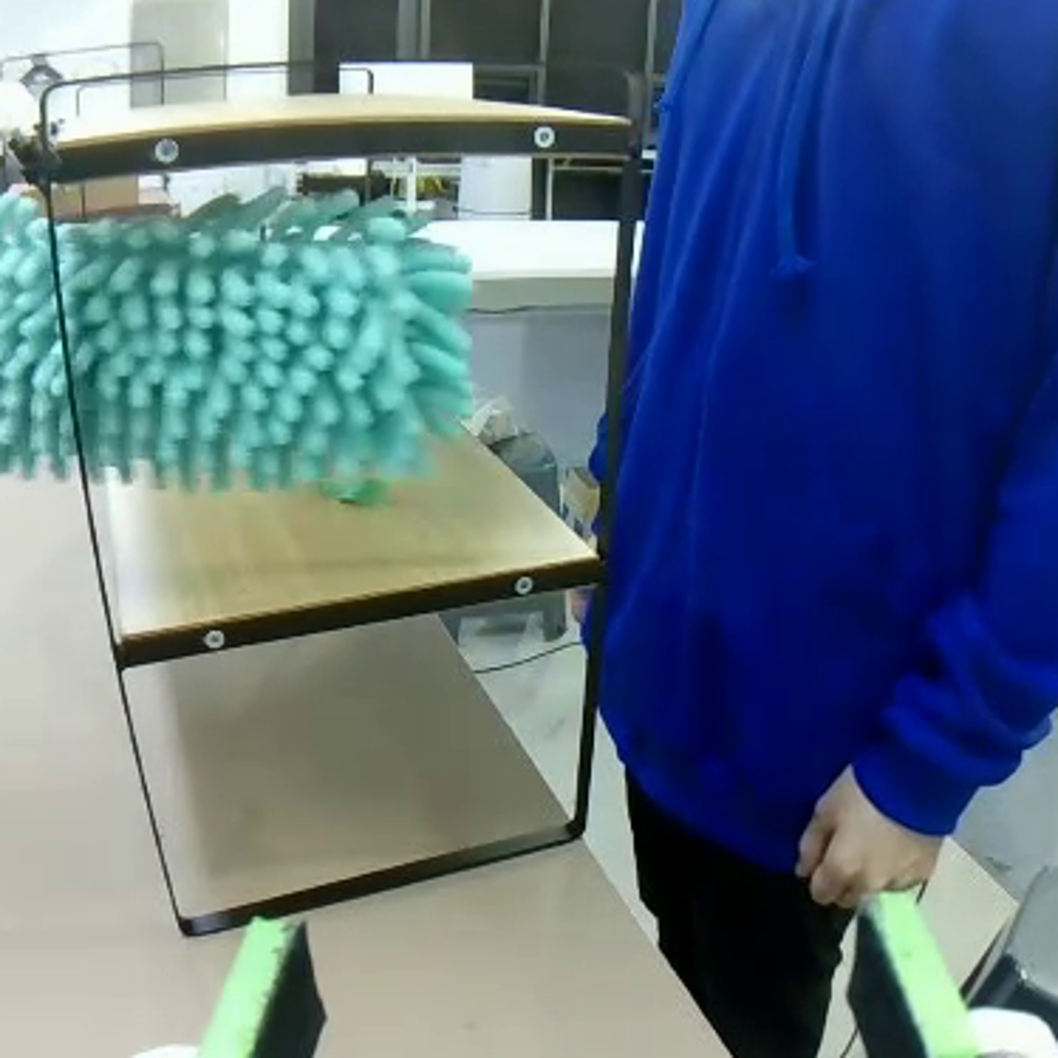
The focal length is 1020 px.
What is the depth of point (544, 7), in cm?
566.8
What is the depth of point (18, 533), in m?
0.790
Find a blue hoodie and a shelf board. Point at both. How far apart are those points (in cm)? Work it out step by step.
Blue hoodie: pixel (966, 205), depth ~ 41.9 cm
Shelf board: pixel (236, 564), depth ~ 41.7 cm
Gap in the image plane ~ 37.0 cm
Depth gap = 41.9 - 41.7 = 0.2 cm
Distance = sqrt(gap in the image plane**2 + depth gap**2) = sqrt(37.0**2 + 0.2**2) = 37.0 cm
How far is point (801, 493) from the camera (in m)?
0.539
